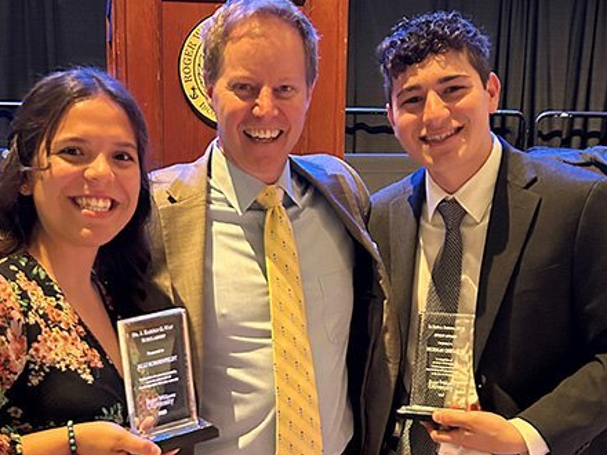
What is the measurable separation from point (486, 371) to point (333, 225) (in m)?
0.41

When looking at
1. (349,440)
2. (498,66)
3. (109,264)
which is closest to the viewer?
(109,264)

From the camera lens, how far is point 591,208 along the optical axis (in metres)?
1.18

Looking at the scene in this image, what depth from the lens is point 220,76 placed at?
1263mm

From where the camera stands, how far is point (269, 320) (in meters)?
1.27

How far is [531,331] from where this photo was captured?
1.22 m

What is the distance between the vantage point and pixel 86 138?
101cm

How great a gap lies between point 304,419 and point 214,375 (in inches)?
7.1

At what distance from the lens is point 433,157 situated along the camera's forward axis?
126 centimetres

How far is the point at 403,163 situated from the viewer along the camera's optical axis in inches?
237

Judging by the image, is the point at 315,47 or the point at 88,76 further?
the point at 315,47

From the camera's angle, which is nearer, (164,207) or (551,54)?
(164,207)

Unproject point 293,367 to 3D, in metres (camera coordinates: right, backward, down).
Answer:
(-0.02, -1.25, 0.25)

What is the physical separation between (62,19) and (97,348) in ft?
22.2

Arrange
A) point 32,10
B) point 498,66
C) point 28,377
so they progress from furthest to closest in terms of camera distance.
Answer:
1. point 498,66
2. point 32,10
3. point 28,377

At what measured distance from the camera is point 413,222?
4.47ft

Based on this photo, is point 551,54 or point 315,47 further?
point 551,54

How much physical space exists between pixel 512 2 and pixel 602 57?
4.55 feet

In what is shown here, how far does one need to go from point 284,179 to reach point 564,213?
51 centimetres

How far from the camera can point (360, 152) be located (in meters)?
8.08

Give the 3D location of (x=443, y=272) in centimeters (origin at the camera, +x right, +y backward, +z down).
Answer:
(25, -128, 8)

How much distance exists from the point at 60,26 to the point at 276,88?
652cm

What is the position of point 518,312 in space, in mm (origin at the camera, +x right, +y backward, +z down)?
(369, -1215, 146)
